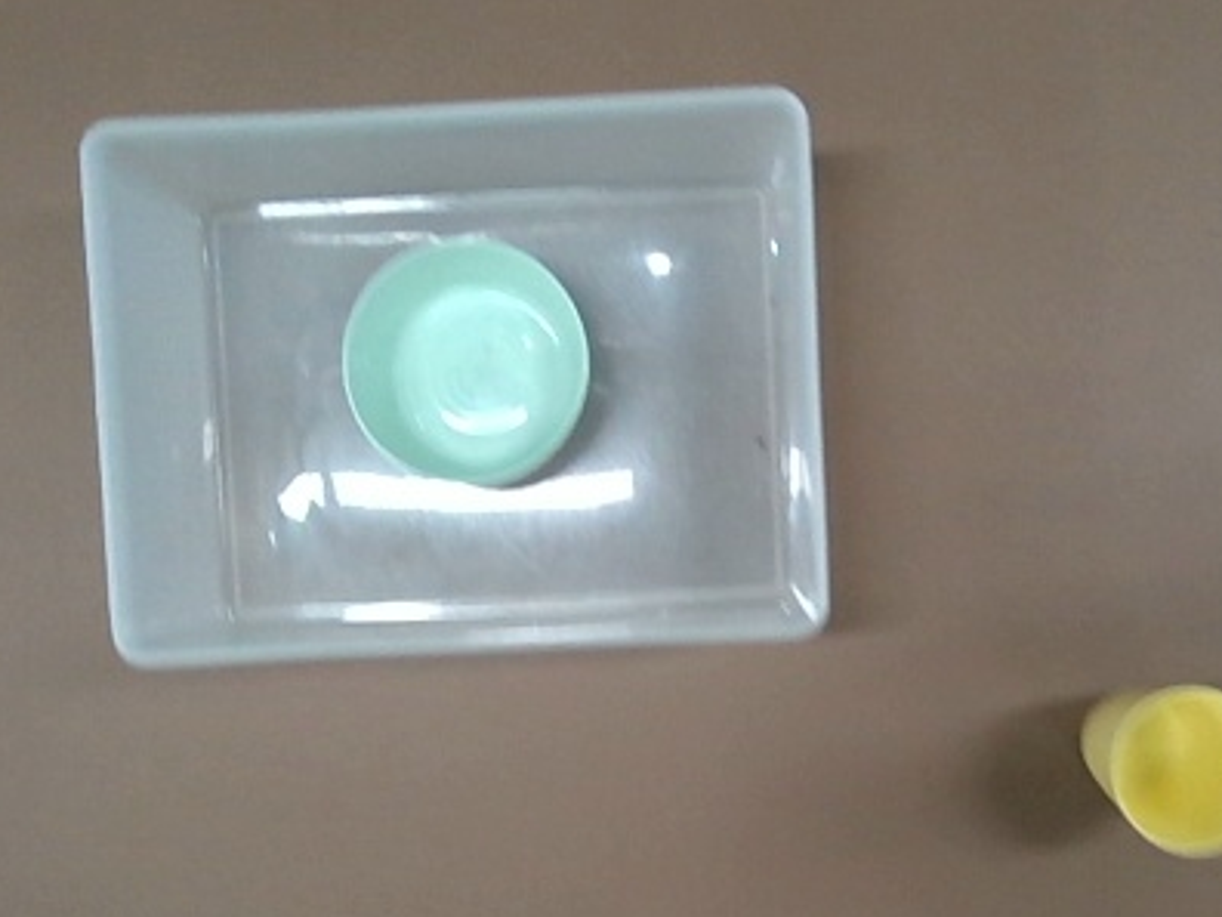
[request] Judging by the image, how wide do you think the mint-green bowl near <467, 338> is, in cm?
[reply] That'd be about 12.8 centimetres.
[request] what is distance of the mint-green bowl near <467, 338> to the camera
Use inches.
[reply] About 24.6 inches.
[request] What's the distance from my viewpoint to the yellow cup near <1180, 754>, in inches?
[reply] Somewhere near 24.5 inches.
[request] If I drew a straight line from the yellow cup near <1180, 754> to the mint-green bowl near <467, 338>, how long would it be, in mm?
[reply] Around 431 millimetres, point to point.
